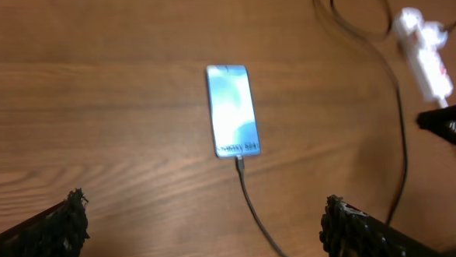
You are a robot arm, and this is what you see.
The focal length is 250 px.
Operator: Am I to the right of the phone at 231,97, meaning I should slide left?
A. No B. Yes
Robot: A
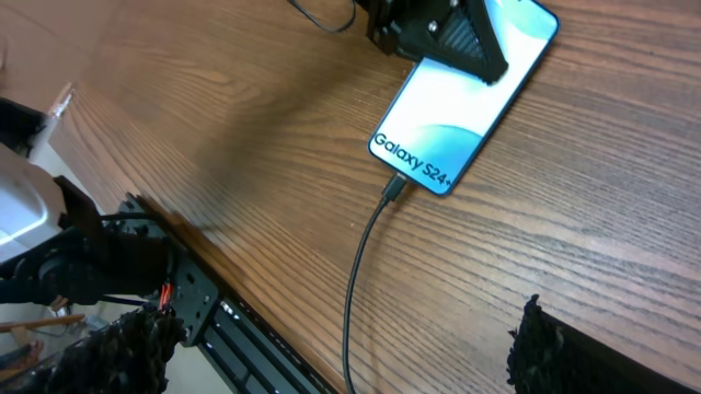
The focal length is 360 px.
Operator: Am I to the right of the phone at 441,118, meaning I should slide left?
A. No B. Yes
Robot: A
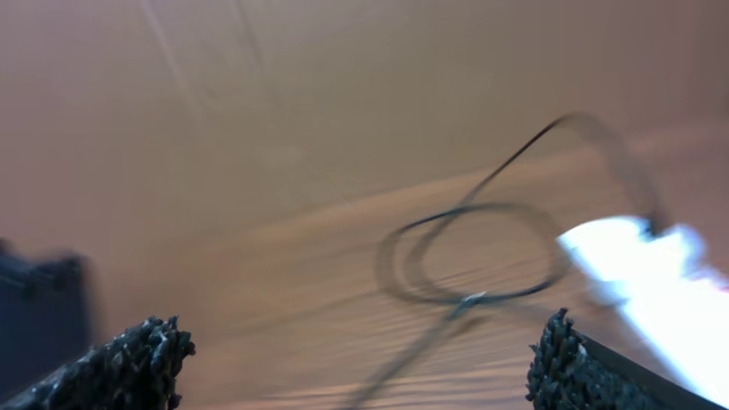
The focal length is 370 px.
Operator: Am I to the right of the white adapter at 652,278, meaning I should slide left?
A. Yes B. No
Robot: B
